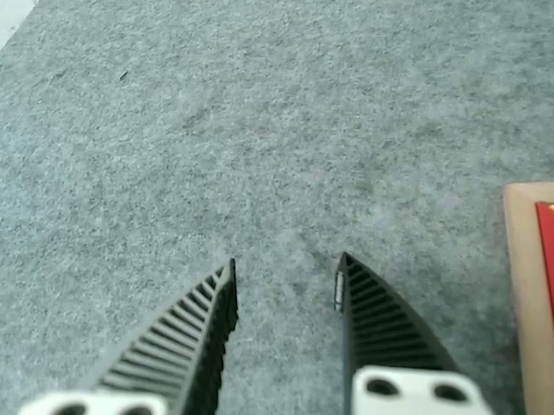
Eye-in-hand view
From the viewpoint of this photo, the point at <97, 170> is 24.4cm away.
Ranking the point at <196, 205> and the point at <550, 385> by depth, the farther comes out as the point at <196, 205>.
Between the point at <382, 254> and the point at <120, 24>, the one that lies farther from the camera is the point at <120, 24>.
The z-distance from the camera to the point at <90, 121> is 26.9cm.
Measured point to point, the point at <152, 141> and the point at <550, 385> are 22.3cm apart.
Seen from the camera, the point at <152, 141> lies at a depth of 24.3cm.
